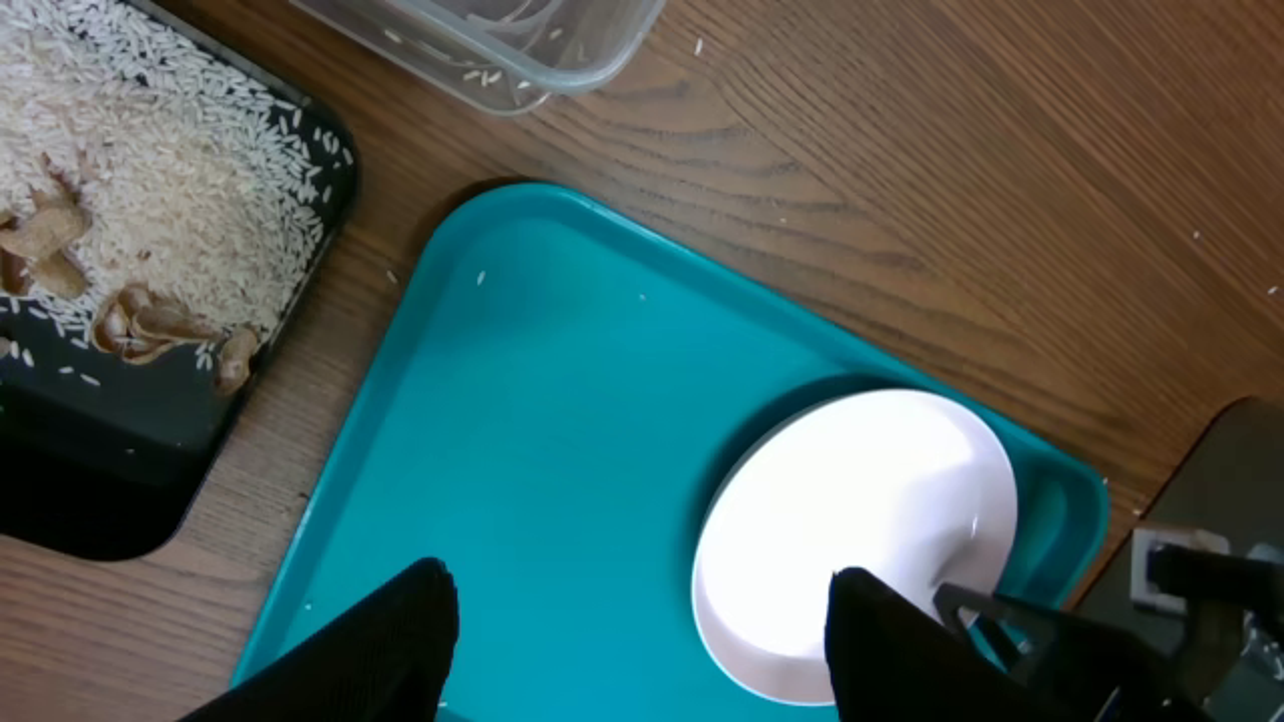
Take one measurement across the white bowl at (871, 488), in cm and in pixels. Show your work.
Actual span ≈ 18.5 cm
Opposite edges: (702, 637), (993, 433)
Apparent span = √((993 − 702)² + (637 − 433)²) = 355 px
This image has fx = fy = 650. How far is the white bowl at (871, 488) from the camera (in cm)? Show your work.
Distance = focal length × actual span ÷ apparent span = 650 × 18.5 ÷ 355 = 33.9 cm
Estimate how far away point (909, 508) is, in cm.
35.5
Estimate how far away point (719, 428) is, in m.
0.317
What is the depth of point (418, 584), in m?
0.082
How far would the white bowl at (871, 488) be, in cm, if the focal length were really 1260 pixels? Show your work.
Distance = focal length × actual span ÷ apparent span = 1260 × 18.5 ÷ 355 = 65.7 cm
